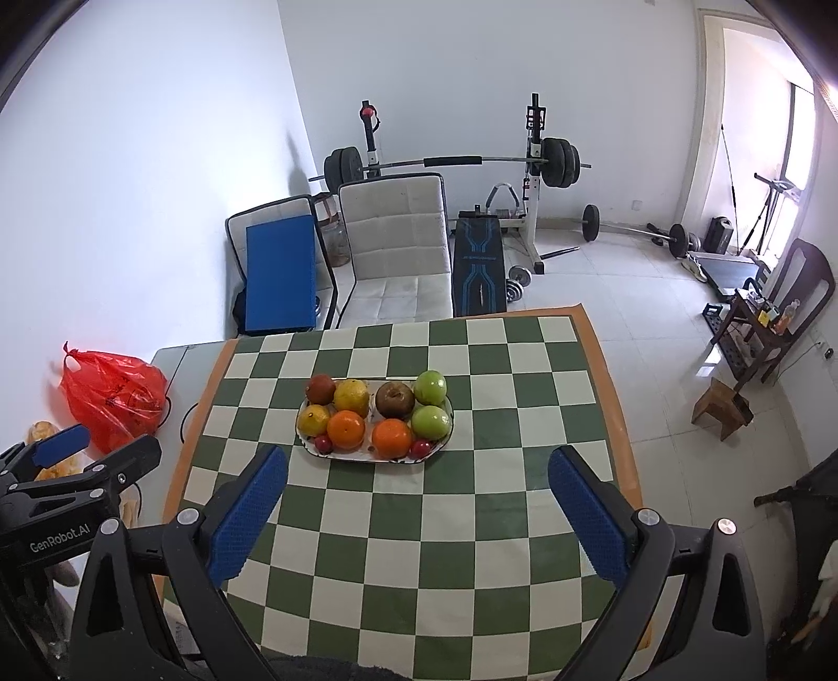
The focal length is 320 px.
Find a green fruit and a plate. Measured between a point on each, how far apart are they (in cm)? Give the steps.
Green fruit: at (432, 386), depth ≈ 50.7 cm
Plate: at (362, 454), depth ≈ 50.0 cm
Offset across the image ≈ 15.8 cm
Depth offset = 50.7 − 50.0 = 0.7 cm
Distance = √(offset across the image² + depth offset²) = √(15.8² + 0.7²) = 15.8 cm
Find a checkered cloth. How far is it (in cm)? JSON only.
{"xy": [449, 566], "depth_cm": 38.8}
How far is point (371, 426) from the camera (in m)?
0.543
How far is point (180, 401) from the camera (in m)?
0.636
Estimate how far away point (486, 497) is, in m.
0.449
